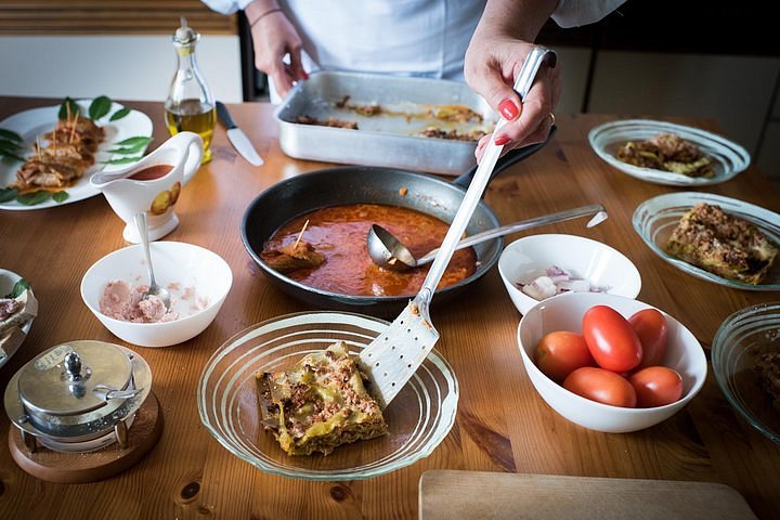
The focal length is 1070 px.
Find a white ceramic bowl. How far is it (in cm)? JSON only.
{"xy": [594, 410], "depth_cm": 84.7}
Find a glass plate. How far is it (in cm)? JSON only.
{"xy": [286, 349], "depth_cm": 90.4}
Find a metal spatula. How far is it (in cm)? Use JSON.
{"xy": [415, 316], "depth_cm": 88.9}
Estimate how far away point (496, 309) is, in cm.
101.0
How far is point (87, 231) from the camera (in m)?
1.093
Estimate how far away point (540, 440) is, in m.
0.870
